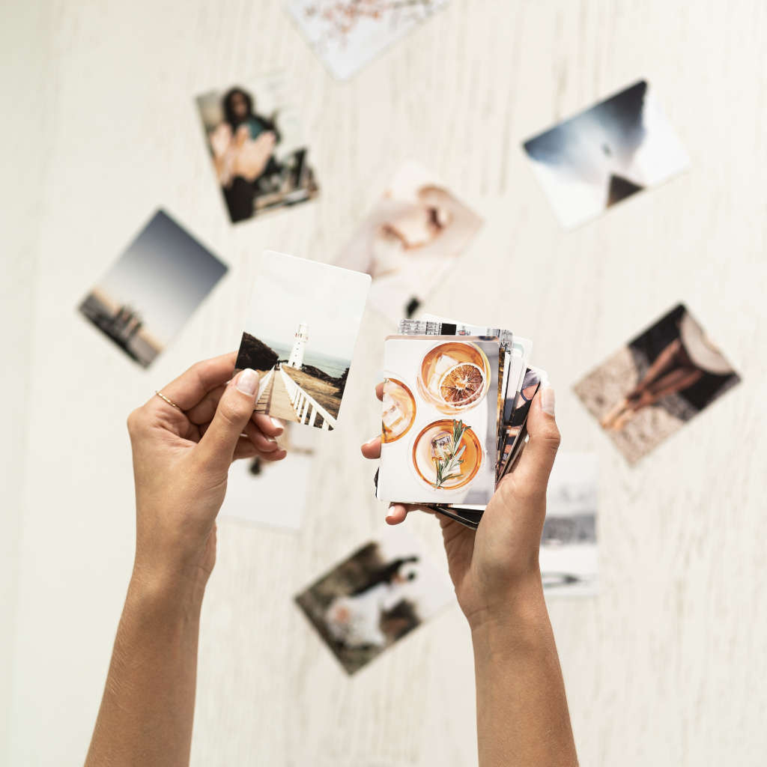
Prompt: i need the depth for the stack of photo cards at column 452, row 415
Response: 639 millimetres

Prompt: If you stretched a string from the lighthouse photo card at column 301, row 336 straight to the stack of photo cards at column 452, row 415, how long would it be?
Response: 106 millimetres

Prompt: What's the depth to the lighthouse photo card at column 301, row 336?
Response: 657 millimetres

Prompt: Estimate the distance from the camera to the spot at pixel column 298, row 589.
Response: 814 millimetres

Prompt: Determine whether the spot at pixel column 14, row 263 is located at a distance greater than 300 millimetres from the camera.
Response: Yes

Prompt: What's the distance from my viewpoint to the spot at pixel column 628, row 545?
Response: 798 millimetres

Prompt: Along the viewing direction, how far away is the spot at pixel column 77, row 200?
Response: 839 millimetres

